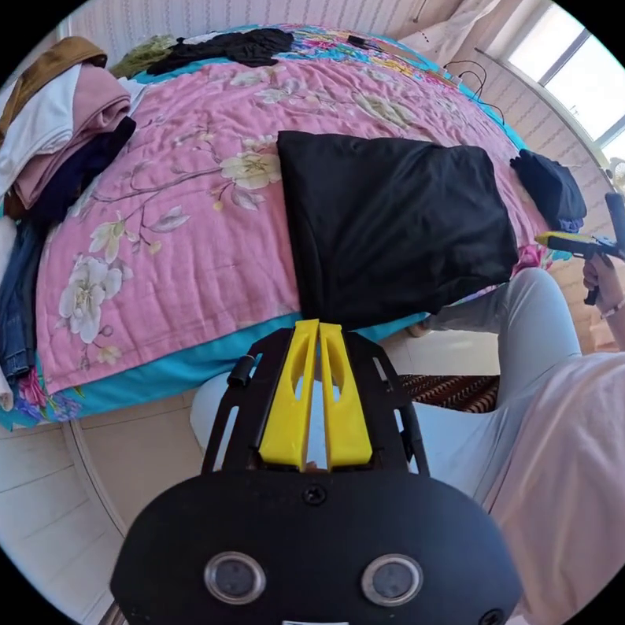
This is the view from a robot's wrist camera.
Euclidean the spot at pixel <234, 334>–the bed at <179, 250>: 12.8 centimetres
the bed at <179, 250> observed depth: 24.8 centimetres
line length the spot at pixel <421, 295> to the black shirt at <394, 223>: 10.9 centimetres
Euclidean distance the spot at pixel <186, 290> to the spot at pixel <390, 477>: 27.1 centimetres
